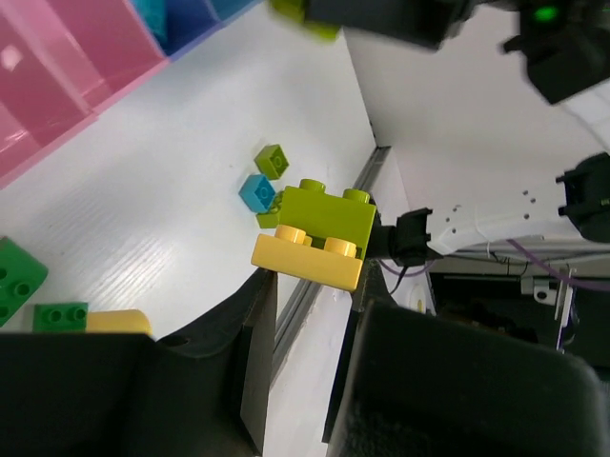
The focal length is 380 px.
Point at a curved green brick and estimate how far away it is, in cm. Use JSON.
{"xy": [327, 216], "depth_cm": 12.7}
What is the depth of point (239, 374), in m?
0.08
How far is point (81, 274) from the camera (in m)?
0.28
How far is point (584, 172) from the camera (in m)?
0.44
